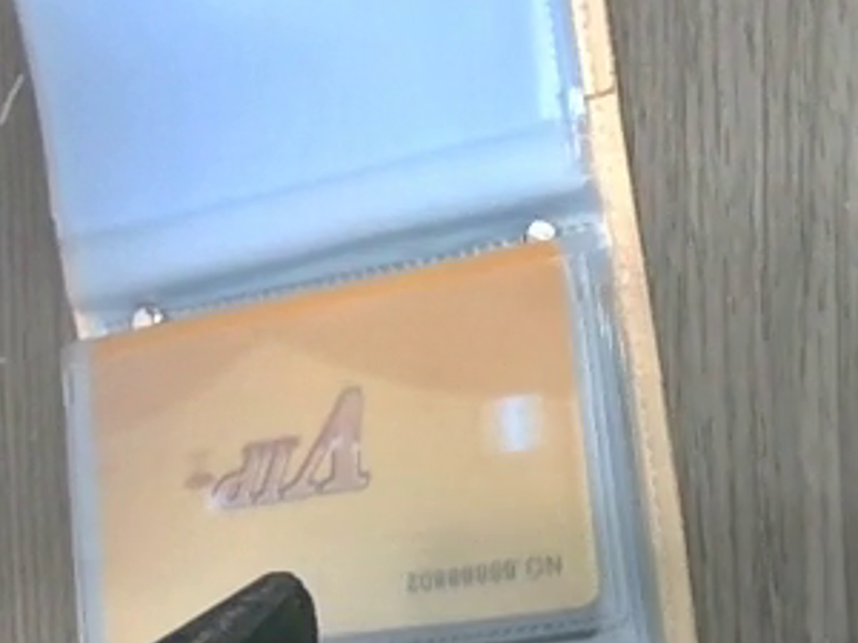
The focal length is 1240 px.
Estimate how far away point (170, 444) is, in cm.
20.0
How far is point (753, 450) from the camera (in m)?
0.186
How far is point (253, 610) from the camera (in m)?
0.131
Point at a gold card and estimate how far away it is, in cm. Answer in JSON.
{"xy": [341, 444], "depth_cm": 19.0}
